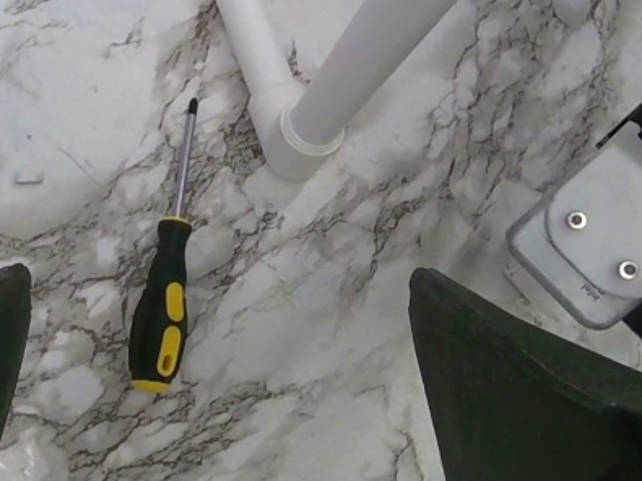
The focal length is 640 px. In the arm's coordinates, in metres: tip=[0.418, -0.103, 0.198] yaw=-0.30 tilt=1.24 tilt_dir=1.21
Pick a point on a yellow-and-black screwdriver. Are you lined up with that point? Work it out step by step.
Yellow-and-black screwdriver: at (161, 316)
Going straight down, the gripper lands at: (174, 361)
Error right in the image ≈ -0.007 m
Error up in the image ≈ 0.021 m
Image right, in the arm's axes = (cos(yaw), sin(yaw)) = (cos(-0.30), sin(-0.30)) = (0.955, -0.296)
Image up, in the arm's axes = (-sin(yaw), cos(yaw)) = (0.296, 0.955)
Move = error right * image right + error up * image up = -0.007 * (0.955, -0.296) + 0.021 * (0.296, 0.955) = (0.000, 0.022) m
New position = tip + move = (0.418, -0.103) + (0.000, 0.022) = (0.418, -0.081) m
Distance to move = sqrt(0.000^2 + 0.022^2) = 0.022 m
Lined up (within 0.02 m)? 0.022 >= 0.02, so no
